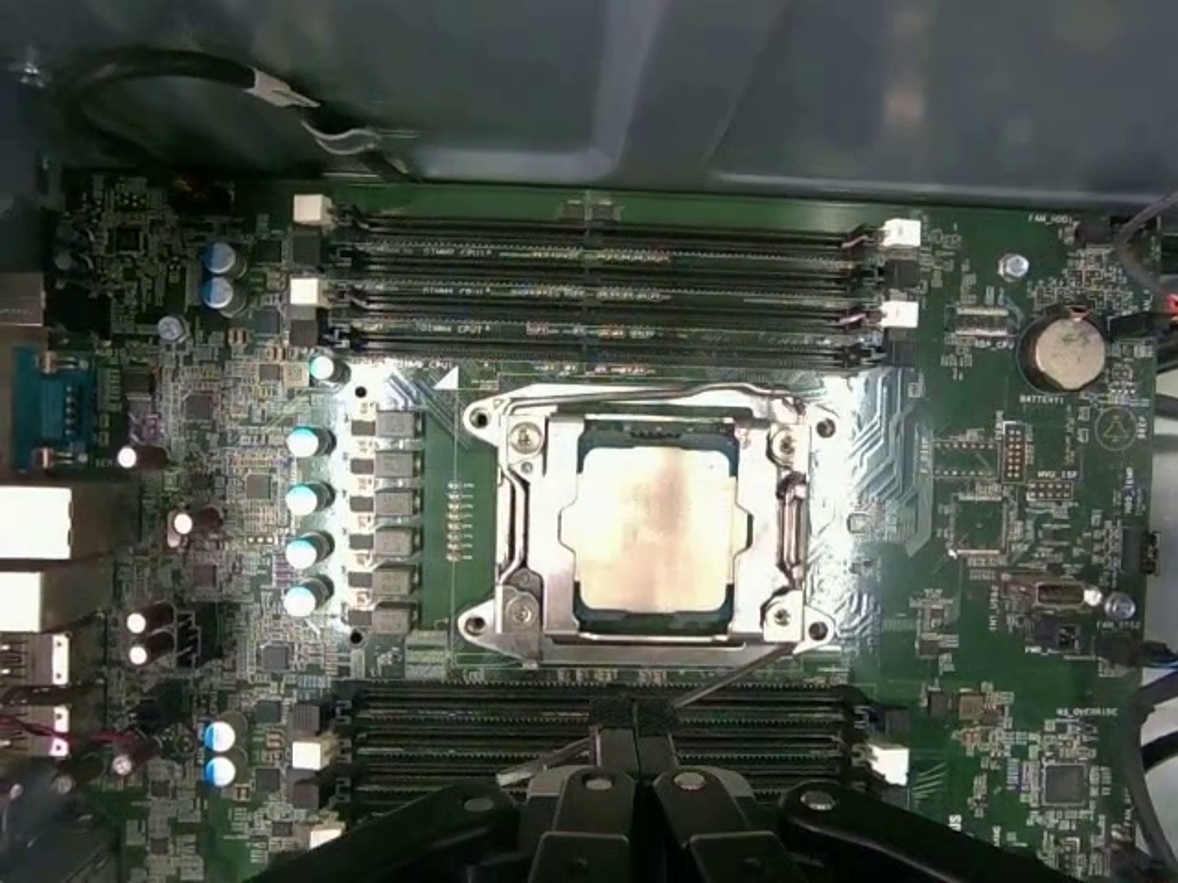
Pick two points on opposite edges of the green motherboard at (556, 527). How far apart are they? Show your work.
Physical span: about 28.3 cm
Edges: (142, 527), (1147, 527)
Apparent span = 1147 - 142 = 1005 px
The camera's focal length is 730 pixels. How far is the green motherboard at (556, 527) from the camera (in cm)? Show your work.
Depth = focal length * physical span / apparent span = 730 * 28.3 / 1005 = 20.6 cm
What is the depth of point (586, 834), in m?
0.091
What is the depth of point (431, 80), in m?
0.153
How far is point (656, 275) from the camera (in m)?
0.199
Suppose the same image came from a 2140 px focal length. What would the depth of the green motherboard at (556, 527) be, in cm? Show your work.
Depth = focal length * physical span / apparent span = 2140 * 28.3 / 1005 = 60.3 cm
